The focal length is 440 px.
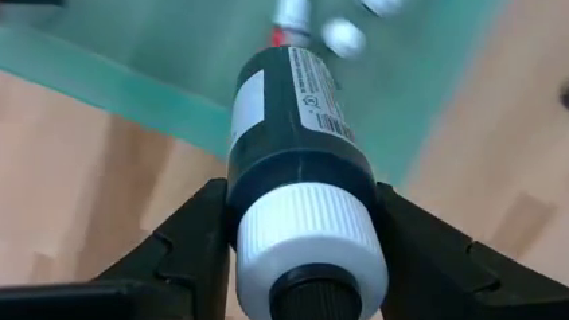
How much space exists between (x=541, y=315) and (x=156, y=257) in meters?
0.05

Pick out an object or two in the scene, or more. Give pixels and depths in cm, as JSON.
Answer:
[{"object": "dark food coloring bottle", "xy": [293, 116], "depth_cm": 9.7}, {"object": "white ribbed cap", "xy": [272, 238], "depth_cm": 7.2}]

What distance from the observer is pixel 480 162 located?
0.29 m

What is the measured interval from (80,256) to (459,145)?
0.878ft

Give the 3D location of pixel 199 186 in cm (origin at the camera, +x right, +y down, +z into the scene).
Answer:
(-5.6, 1.7, 28.7)

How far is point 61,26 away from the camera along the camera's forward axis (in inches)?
9.83

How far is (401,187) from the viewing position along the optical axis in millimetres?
295

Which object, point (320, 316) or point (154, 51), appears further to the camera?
point (154, 51)

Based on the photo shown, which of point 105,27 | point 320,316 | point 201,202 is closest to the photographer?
point 320,316

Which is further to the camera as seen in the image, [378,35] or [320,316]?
[378,35]

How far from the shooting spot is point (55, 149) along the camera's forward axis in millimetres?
275

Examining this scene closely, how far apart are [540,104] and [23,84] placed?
0.33 metres

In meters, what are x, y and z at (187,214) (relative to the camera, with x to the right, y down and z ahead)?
(-0.019, 0.010, 0.084)

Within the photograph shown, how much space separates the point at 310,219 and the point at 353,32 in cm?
17.5

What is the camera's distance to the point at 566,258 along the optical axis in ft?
1.05

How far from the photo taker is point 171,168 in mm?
282

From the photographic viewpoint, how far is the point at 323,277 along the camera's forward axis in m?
0.07

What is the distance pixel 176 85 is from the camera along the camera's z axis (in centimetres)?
26.4
